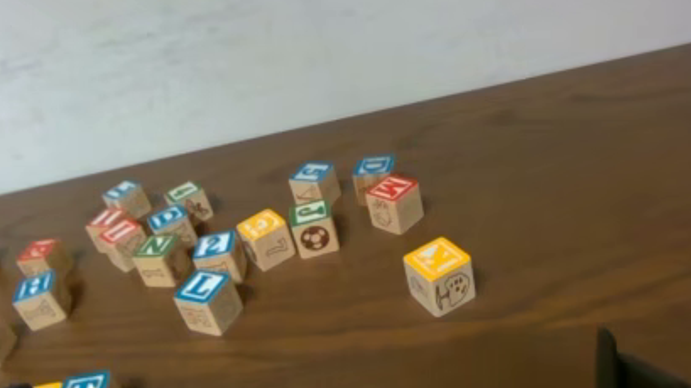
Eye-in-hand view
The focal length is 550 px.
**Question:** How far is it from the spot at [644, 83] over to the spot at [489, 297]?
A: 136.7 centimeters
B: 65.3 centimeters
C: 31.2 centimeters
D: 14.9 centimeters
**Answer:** C

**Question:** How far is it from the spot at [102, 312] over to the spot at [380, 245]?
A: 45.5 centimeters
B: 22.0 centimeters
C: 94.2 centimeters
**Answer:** B

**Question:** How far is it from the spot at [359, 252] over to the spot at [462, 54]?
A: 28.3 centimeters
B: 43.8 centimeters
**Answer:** A

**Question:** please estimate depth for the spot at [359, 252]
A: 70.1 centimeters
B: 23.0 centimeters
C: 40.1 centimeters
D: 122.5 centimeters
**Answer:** C

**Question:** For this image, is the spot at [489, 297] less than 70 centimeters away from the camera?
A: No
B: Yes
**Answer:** B

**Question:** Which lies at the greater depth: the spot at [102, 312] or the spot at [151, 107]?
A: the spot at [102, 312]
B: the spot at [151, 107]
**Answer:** B

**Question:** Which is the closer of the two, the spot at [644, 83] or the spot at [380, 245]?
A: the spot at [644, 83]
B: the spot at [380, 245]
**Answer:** B

